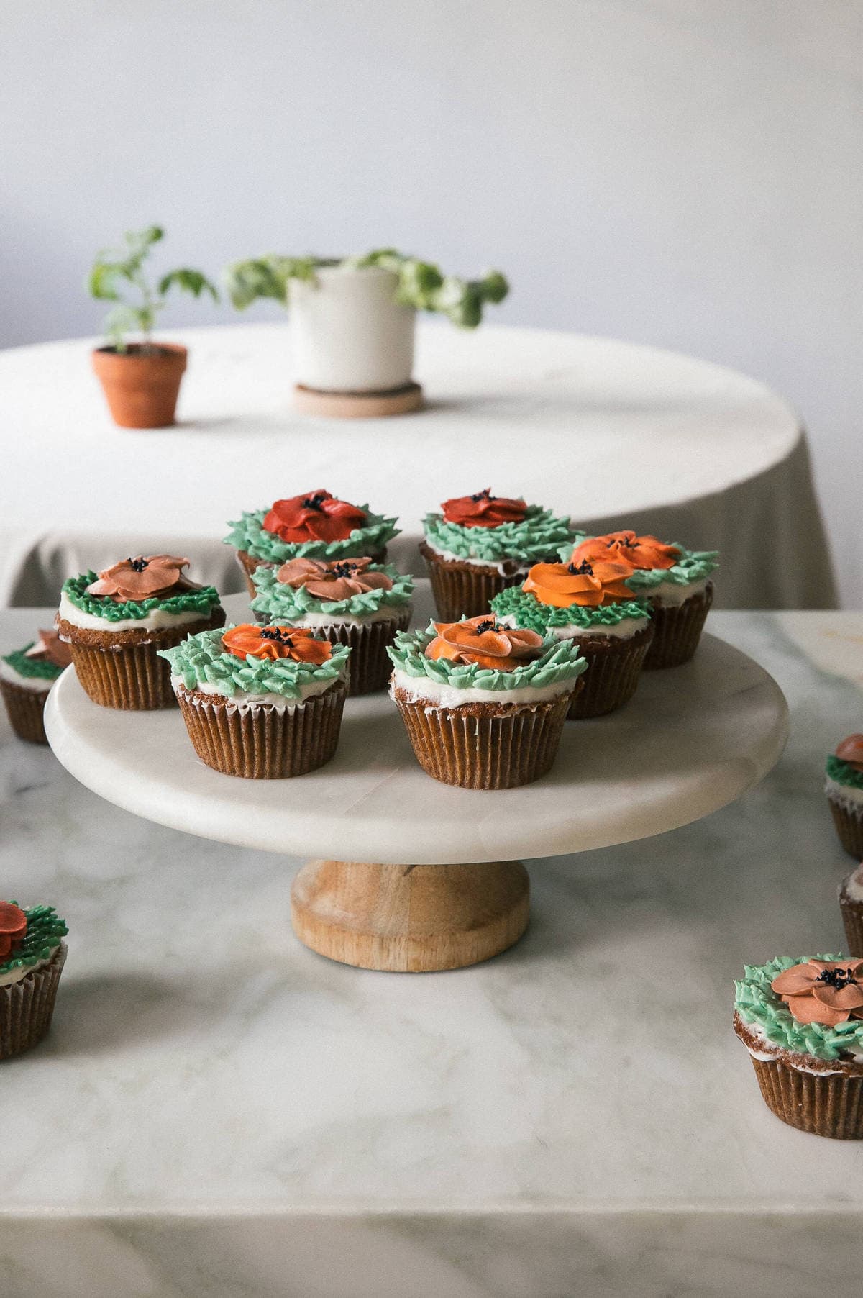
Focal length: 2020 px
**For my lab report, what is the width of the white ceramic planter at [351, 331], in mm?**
107 mm

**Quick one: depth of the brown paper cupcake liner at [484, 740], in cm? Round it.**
81 cm

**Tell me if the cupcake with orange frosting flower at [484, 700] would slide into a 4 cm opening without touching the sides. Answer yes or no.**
no

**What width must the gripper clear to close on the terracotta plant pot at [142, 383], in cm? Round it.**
7 cm

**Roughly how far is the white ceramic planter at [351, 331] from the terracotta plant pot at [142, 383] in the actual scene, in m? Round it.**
0.17 m

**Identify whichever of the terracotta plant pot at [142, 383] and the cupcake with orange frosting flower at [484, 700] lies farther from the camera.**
the terracotta plant pot

